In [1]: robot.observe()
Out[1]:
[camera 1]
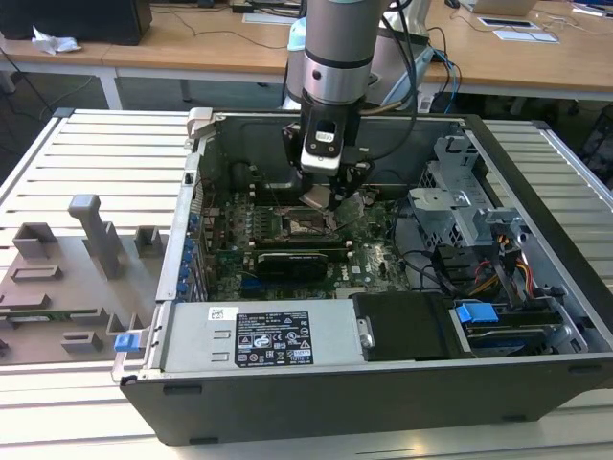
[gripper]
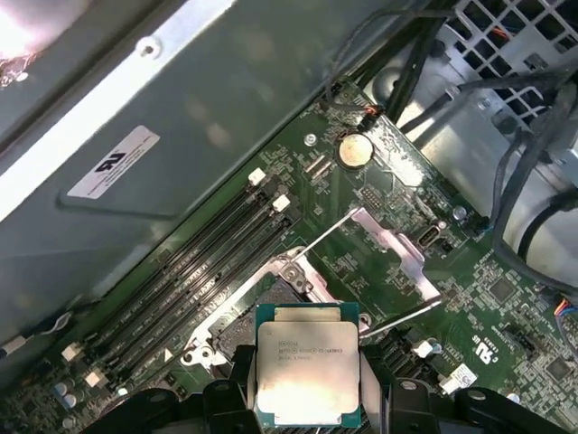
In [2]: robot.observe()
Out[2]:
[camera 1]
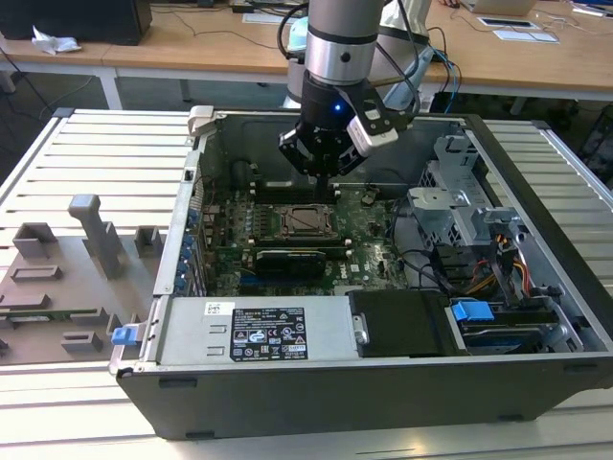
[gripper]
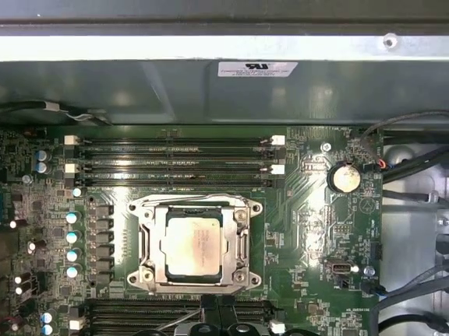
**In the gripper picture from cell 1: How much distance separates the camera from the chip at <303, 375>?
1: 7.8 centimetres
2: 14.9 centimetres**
2: 14.9 centimetres

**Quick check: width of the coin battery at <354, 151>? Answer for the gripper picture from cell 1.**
2.2 centimetres

